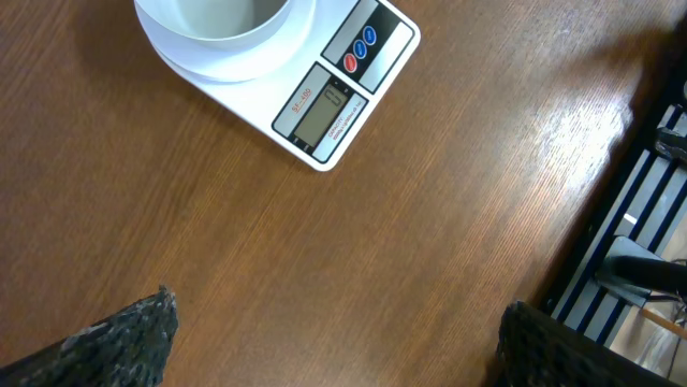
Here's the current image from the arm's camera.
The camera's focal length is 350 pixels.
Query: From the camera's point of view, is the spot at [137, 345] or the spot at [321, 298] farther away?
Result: spot at [321, 298]
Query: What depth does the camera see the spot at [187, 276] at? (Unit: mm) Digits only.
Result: 304
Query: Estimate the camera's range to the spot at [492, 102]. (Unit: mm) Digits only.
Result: 319
